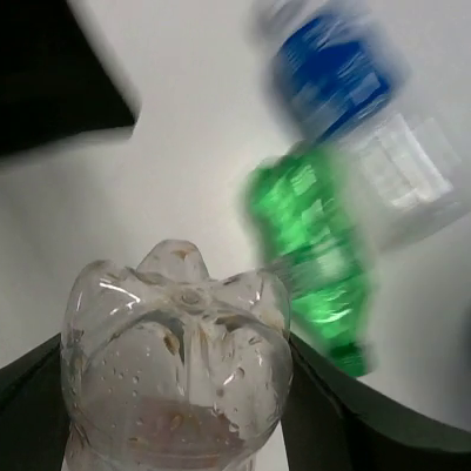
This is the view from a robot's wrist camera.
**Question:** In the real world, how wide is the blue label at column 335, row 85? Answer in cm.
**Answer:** About 6.3cm.

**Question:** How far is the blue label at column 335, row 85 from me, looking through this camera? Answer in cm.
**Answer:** Looks like 30.8cm.

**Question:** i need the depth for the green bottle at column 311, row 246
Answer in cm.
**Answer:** 31.1cm, roughly.

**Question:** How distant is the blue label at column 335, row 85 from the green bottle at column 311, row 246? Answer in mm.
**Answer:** Roughly 109mm in a straight line.

